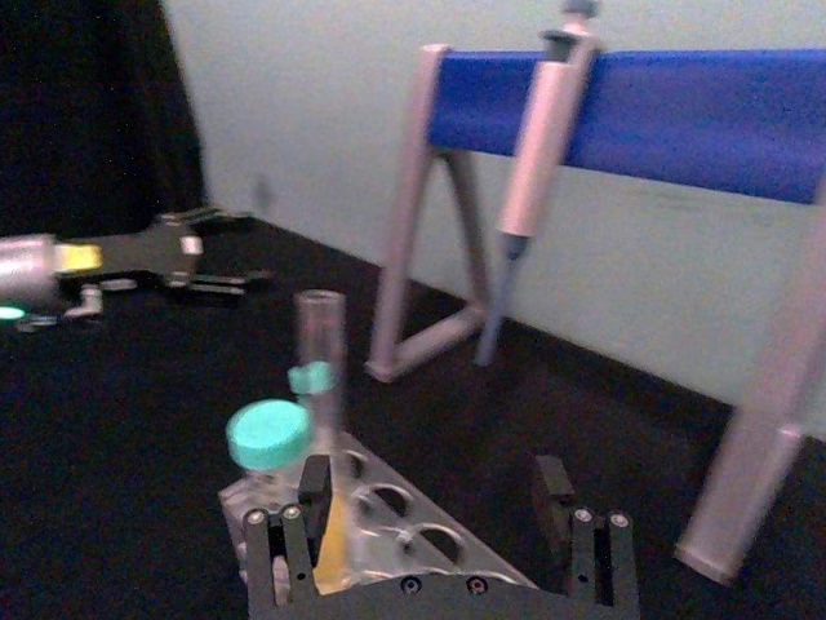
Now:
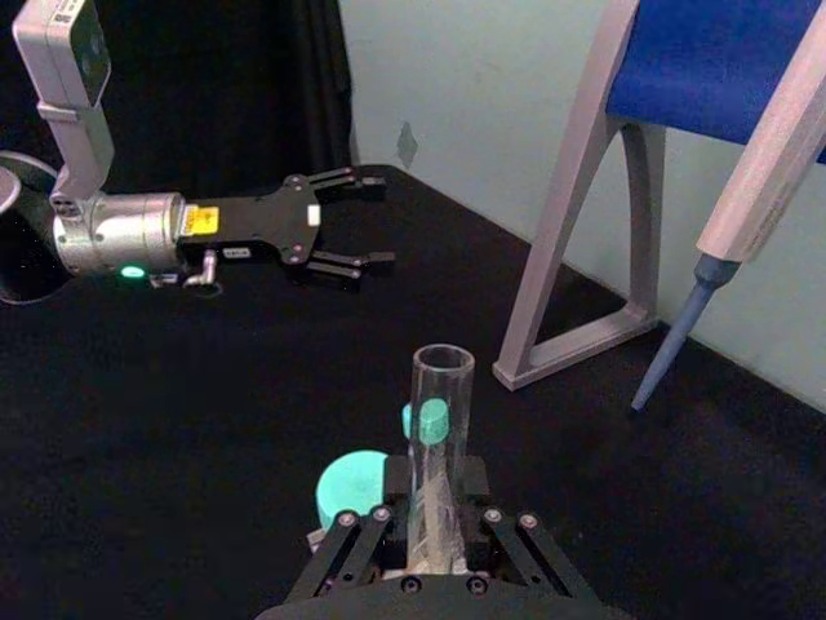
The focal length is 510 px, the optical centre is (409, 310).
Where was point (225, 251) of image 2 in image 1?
[103, 283]
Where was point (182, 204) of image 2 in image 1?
[57, 244]
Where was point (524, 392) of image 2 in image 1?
[395, 382]
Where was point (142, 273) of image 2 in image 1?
[20, 313]
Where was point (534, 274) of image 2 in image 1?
[390, 277]
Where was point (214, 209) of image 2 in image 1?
[90, 247]
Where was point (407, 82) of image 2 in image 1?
[256, 138]
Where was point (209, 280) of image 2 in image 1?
[90, 310]
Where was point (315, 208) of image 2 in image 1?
[191, 239]
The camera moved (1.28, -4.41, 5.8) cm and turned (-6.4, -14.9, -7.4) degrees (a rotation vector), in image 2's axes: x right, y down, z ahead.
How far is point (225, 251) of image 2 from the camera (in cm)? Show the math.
Same point in image 1: (103, 283)
Lens distortion: small
Without the rotation = (103, 283) rotated by (6.4, 14.9, 7.4) degrees = (268, 203)
Shift in y = 203 - 251 = -48 px
Pixels from centre = 203 - 310 = -107 px
Depth = (focal length * move down - pixels from centre * move ahead) / shift = (510 * (-4.41) - (-107) * 5.8) / (-48) = (-2249.1 - (-620.6)) / (-48) = -1628.5 / (-48) = 33.9 cm
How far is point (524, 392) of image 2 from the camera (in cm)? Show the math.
Same point in image 1: (395, 382)
Lens distortion: small
Without the rotation = (395, 382) rotated by (6.4, 14.9, 7.4) degrees = (523, 332)
Shift in y = 332 - 392 = -60 px
Pixels from centre = 332 - 310 = 22 px
Depth = (focal length * move down - pixels from centre * move ahead) / shift = (510 * (-4.41) - 22 * 5.8) / (-60) = (-2249.1 - 127.6) / (-60) = -2376.7 / (-60) = 39.6 cm
